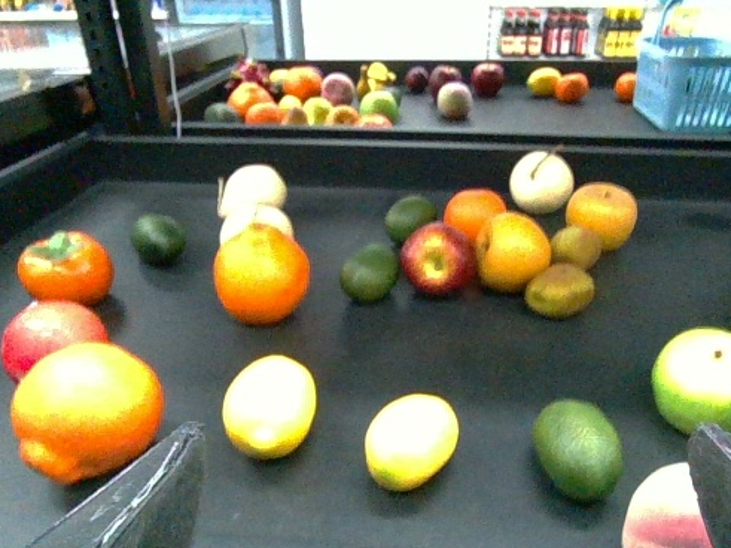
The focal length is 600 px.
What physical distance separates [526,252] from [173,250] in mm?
431

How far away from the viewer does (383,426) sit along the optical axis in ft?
1.38

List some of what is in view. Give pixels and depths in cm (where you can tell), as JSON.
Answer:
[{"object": "green apple", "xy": [712, 377], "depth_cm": 42.7}, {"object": "green avocado", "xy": [579, 448], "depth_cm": 39.0}, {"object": "peach", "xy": [672, 521]}, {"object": "large orange fruit", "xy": [85, 408], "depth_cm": 40.1}]

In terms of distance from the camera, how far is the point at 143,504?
0.08 meters

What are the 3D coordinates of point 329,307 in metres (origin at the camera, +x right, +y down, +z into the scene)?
(-0.039, 0.038, 0.664)

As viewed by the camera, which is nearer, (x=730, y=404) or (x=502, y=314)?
(x=730, y=404)

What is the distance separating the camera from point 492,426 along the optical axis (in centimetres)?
47.6

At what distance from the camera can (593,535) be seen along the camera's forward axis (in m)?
0.38

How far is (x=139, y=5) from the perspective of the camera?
3.381ft

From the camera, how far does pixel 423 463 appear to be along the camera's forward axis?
40.4 centimetres

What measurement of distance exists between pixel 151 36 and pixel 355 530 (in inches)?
37.81

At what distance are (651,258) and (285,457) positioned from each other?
0.54 meters

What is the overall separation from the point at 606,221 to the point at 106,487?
29.53 inches

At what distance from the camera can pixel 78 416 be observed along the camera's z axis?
1.307 ft

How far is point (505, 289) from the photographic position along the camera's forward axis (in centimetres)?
67.1

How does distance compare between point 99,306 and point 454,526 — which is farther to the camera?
point 99,306

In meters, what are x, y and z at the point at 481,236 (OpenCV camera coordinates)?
(0.136, -0.044, 0.695)

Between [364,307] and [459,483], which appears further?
[364,307]
